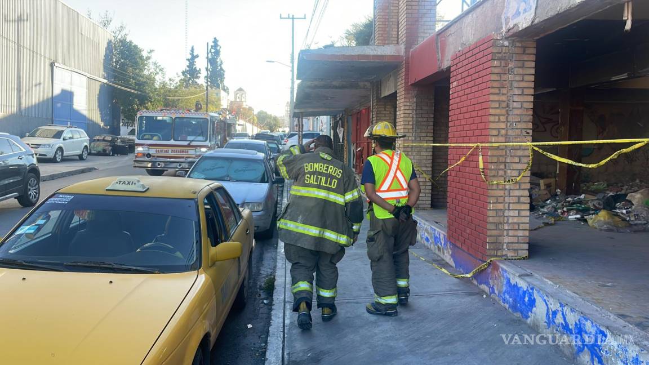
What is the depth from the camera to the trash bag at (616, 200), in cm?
859.4
